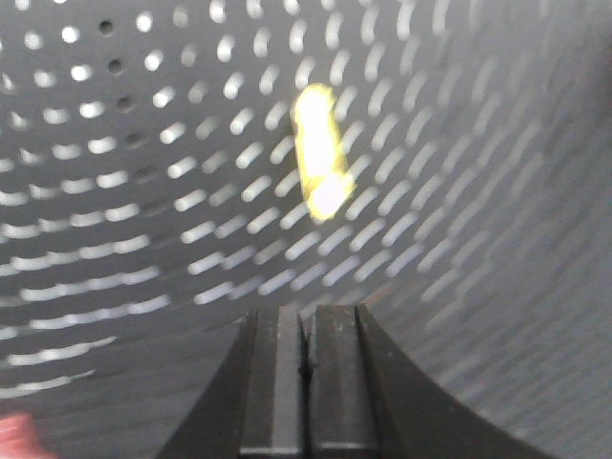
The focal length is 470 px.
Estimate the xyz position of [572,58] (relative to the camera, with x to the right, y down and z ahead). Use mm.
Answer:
(124, -72, 222)

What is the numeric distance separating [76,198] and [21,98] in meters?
0.046

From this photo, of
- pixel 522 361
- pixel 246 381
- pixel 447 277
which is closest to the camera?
pixel 246 381

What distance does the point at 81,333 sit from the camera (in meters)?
0.231

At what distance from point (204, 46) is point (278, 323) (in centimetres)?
14.0

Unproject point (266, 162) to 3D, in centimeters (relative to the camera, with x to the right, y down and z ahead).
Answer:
(-1.8, -2.4, 21.8)

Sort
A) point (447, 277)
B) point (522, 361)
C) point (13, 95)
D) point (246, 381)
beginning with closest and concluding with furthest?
1. point (246, 381)
2. point (13, 95)
3. point (447, 277)
4. point (522, 361)

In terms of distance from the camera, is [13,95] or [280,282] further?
[280,282]

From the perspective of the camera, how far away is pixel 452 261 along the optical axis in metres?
0.248

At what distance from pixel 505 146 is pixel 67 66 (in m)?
0.198

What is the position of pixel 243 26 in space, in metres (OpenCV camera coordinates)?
(-0.026, -0.079, 0.200)

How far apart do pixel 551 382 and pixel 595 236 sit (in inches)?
3.69

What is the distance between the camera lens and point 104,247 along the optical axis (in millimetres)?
223

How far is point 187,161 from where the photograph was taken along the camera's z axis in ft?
0.709

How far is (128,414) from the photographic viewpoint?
0.244 m

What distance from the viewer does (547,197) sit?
25.1 centimetres

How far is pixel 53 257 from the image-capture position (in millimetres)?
223

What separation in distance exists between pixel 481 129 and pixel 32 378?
0.816 feet

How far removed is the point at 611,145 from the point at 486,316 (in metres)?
0.110

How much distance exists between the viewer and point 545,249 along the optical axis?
0.261 metres

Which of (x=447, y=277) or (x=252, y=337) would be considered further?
(x=447, y=277)

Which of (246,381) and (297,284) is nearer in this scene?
(246,381)

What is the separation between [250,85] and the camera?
0.209 meters
